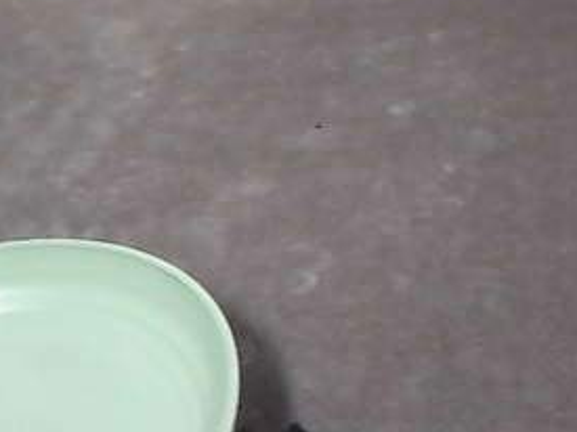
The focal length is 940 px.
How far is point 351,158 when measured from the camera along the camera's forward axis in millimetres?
435

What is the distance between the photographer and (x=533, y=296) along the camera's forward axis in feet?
1.085

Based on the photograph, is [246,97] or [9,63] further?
[9,63]

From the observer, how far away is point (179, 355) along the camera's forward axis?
31.8 cm

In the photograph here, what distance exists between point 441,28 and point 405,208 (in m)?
0.188

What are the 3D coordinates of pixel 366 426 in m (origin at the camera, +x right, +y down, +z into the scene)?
(0.024, 0.065, 0.291)

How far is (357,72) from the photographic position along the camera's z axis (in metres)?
0.512

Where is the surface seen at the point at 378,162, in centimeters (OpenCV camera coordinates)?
(4.1, -2.4, 42.7)

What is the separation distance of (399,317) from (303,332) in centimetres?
3.4

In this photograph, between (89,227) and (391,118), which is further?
(391,118)

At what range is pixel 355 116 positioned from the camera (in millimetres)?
469

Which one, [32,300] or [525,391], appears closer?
[525,391]

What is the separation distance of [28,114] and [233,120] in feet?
0.432

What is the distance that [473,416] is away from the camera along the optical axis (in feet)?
0.944

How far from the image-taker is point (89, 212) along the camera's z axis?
431 mm

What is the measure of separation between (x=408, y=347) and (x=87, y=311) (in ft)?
0.393

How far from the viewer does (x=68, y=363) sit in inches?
13.13

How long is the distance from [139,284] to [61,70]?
28.7 centimetres

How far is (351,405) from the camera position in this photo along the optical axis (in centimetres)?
30.0

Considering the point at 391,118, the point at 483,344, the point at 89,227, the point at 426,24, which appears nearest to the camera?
the point at 483,344

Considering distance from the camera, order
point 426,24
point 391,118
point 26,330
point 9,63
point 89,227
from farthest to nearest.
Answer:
point 9,63 → point 426,24 → point 391,118 → point 89,227 → point 26,330

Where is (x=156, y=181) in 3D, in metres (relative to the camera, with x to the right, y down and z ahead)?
(-0.063, -0.016, 0.446)

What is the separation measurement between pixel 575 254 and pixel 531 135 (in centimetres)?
9.2
